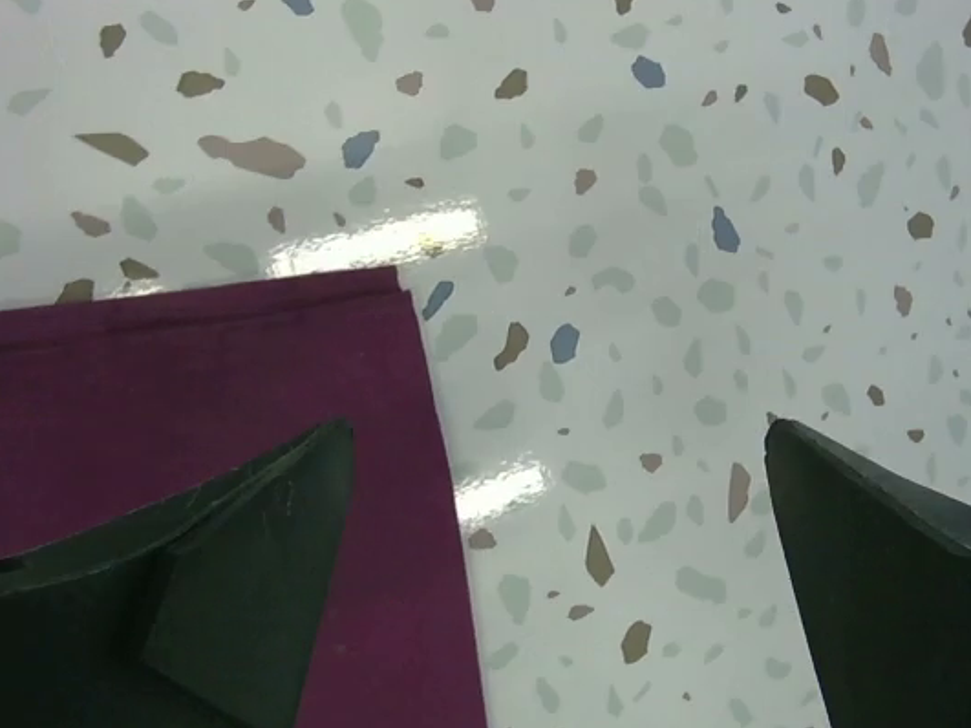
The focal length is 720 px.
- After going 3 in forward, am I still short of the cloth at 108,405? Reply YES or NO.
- NO.
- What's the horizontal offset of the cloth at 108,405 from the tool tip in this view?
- Left 13.7 cm.
